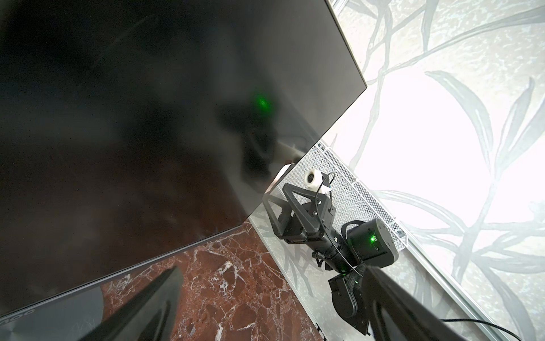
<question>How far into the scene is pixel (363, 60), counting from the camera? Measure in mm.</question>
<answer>That's 571 mm.</answer>
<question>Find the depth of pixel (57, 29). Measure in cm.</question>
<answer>Close to 7.1 cm.</answer>
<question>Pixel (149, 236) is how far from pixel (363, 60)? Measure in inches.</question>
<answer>~26.2 in</answer>
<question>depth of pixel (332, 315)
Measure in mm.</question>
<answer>Somewhere near 646 mm.</answer>
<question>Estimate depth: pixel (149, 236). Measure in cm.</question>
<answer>Maybe 22.4 cm.</answer>
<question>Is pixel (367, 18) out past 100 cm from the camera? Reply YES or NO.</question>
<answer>NO</answer>
